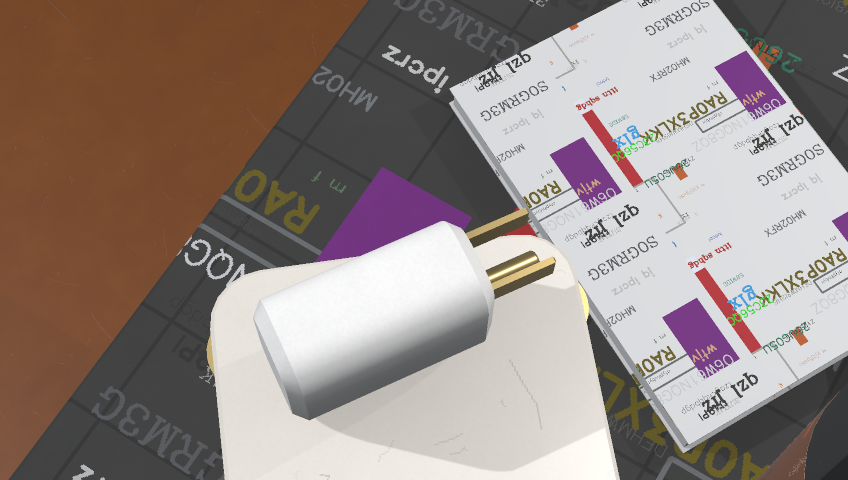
measured distance point (492, 474) to the plug at (387, 313) (cm):
4.6
measured distance point (634, 61) to point (759, 70) (cm):
6.0
more remote of the plug at (387, 313) and point (834, 172):
point (834, 172)
point (759, 70) depth estimate (cm):
66.7
point (634, 61) distance from viewpoint (cm):
66.9
